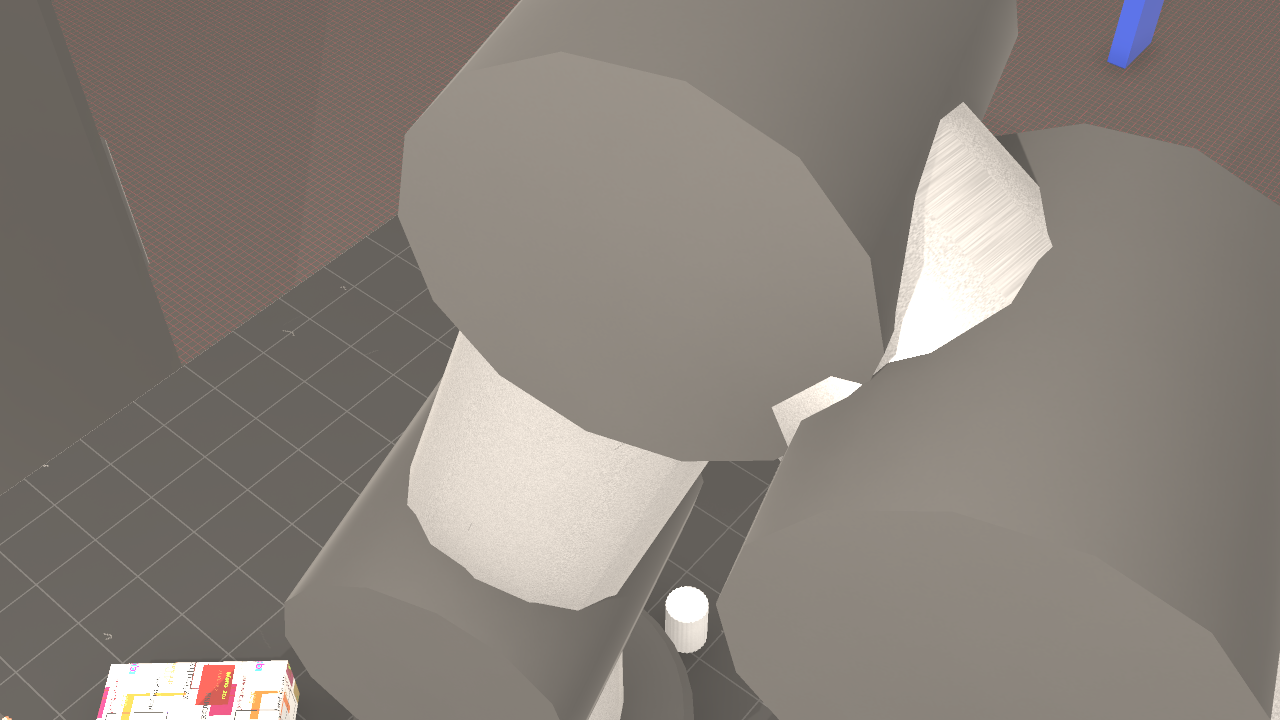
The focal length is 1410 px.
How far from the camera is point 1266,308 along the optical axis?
273 millimetres

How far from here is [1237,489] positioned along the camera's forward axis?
0.799ft

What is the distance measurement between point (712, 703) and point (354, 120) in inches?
69.97

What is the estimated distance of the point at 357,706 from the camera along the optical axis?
47.3 cm

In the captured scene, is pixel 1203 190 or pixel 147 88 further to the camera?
pixel 147 88

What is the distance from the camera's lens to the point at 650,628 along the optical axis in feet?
1.887

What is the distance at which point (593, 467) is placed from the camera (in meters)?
0.354

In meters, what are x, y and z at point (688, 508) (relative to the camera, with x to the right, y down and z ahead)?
(0.017, 0.051, 0.488)

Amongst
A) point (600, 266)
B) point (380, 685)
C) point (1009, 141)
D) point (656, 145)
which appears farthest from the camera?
point (380, 685)

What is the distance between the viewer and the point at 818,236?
0.806 ft

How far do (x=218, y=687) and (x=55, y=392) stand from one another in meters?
0.973

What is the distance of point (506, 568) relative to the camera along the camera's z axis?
0.404 meters

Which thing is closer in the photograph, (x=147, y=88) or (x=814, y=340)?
(x=814, y=340)

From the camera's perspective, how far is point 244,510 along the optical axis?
66.1cm

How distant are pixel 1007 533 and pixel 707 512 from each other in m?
0.435

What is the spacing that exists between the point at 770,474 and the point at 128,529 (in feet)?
0.987

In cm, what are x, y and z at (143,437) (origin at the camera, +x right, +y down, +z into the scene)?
(-24.3, 3.8, 69.1)
